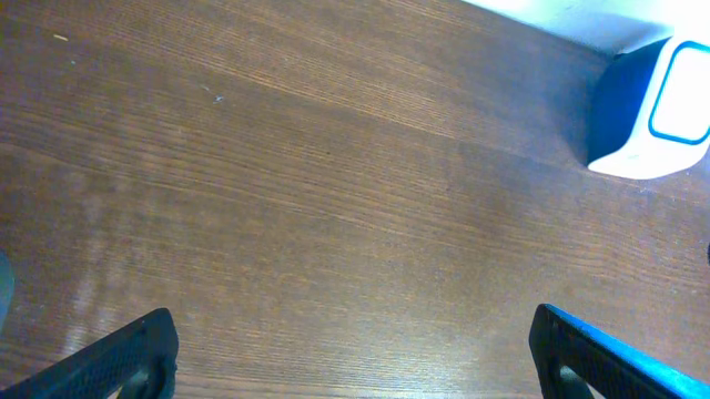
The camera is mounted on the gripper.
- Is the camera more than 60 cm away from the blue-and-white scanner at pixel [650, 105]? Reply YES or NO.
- NO
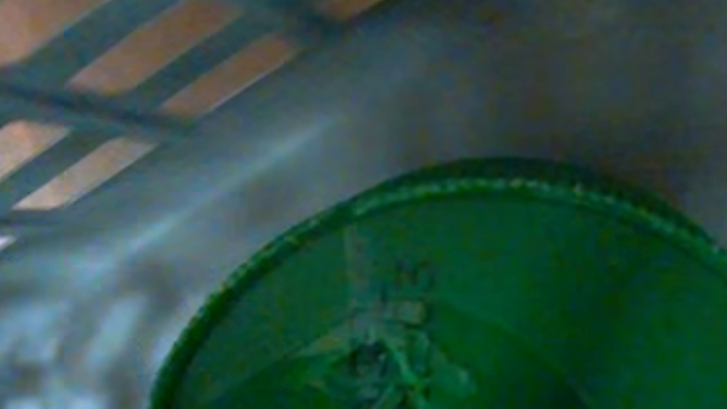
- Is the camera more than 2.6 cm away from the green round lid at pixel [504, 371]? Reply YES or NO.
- YES
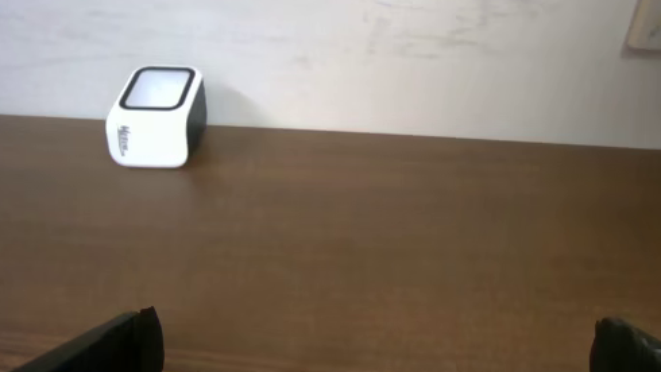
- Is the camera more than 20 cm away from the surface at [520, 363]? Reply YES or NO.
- YES
